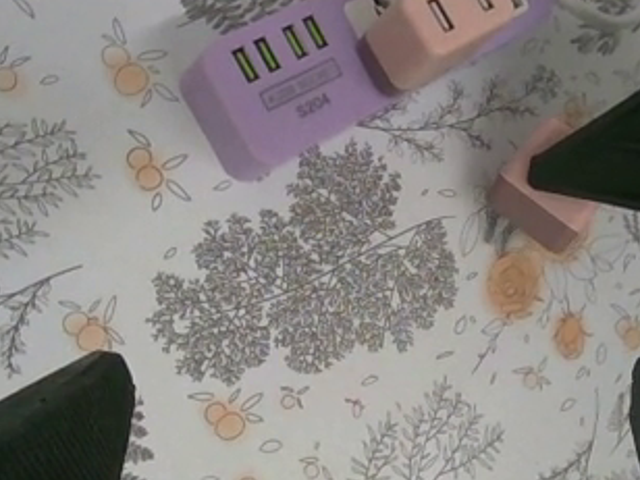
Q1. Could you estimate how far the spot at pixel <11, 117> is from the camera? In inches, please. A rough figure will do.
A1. Roughly 11 in.

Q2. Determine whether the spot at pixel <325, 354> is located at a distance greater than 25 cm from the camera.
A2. yes

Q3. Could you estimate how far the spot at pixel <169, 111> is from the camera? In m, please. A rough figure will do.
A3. It's 0.31 m away.

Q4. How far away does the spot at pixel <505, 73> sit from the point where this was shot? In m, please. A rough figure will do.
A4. That's 0.37 m.

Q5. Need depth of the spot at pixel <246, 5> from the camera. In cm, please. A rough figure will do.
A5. Roughly 33 cm from the viewpoint.

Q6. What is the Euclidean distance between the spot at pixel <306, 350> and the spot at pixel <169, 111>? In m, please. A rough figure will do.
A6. I get 0.10 m.

